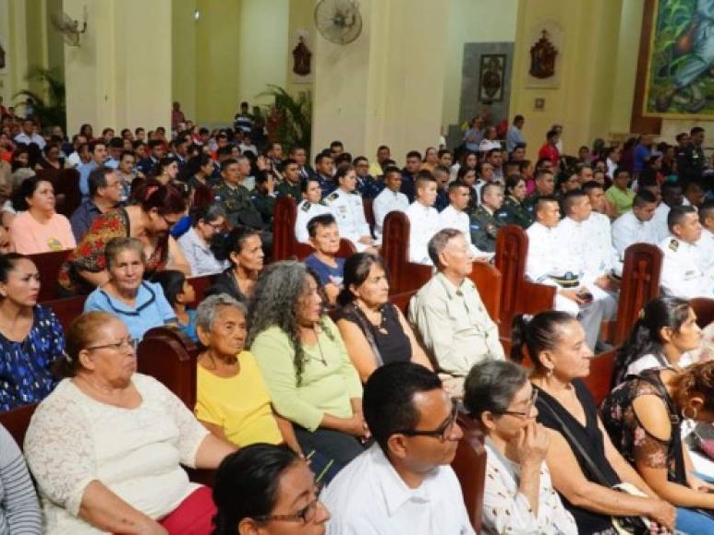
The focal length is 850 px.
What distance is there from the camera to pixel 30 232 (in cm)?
525

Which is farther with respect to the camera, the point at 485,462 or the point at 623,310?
the point at 623,310

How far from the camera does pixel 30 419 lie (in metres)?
2.55

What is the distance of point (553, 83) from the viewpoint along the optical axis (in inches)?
582

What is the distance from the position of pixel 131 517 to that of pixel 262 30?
19.9m

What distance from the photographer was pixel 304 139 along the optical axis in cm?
1446

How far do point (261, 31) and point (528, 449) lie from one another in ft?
64.8

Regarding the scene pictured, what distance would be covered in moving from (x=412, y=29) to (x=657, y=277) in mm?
5775

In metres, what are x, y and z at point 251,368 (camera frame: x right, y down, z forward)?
(-0.40, 0.39, 3.24)

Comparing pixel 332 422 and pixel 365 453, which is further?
pixel 332 422

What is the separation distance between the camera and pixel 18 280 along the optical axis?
10.6 feet

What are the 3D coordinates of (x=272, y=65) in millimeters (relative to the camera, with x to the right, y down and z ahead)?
(-2079, -4989, 20913)

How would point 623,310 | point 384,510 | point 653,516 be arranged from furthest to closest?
point 623,310
point 653,516
point 384,510

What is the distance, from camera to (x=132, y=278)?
3.68 m

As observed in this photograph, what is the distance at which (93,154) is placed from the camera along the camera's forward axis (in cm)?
934

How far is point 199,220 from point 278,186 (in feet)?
10.5

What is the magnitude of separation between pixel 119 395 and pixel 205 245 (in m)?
3.16

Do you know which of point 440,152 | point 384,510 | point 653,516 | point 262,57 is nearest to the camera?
point 384,510

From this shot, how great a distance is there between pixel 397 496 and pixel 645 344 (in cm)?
185

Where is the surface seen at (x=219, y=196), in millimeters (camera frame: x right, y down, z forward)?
(-1269, -652, 7784)

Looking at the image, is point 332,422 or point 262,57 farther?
point 262,57

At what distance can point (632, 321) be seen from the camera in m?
6.02

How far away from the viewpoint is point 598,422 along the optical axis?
3.15 meters
